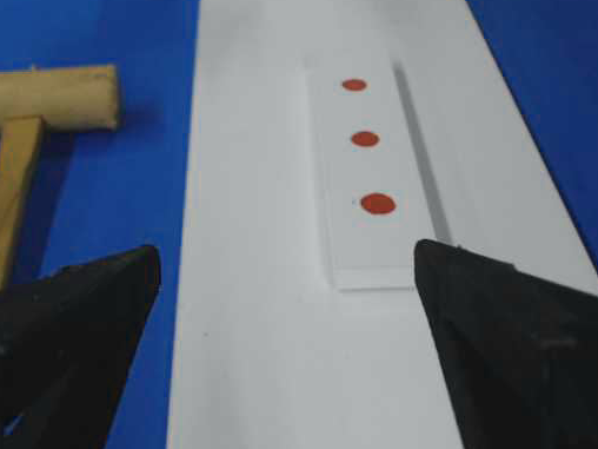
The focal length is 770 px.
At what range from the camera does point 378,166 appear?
1.485ft

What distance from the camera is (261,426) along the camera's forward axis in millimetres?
343

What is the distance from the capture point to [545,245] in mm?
428

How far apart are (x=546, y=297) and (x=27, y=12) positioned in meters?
0.645

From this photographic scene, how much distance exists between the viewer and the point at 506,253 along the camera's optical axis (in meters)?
0.422

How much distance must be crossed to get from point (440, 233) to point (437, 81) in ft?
0.535

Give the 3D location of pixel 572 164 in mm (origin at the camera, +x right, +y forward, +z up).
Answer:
(176, 492, 39)

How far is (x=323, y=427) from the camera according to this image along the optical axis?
0.342m

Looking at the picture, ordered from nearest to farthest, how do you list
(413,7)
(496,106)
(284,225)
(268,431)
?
(268,431) → (284,225) → (496,106) → (413,7)

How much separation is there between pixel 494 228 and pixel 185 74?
270mm

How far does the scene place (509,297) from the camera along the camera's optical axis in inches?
4.32

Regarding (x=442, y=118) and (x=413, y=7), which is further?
(x=413, y=7)

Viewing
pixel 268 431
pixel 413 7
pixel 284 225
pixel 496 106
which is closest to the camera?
pixel 268 431

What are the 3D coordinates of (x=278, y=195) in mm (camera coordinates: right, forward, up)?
(-12, 461, 18)

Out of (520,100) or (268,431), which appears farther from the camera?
(520,100)

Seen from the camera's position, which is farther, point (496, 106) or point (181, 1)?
point (181, 1)

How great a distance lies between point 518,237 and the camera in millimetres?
433

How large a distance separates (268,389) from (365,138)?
183 millimetres

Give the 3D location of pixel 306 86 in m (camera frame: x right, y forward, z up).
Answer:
(0.005, 0.550, 0.099)

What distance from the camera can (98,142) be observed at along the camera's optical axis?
0.516 m

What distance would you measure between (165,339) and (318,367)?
0.080 meters

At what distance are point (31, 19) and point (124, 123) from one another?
0.626 ft

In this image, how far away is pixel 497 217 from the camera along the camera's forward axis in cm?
44.5
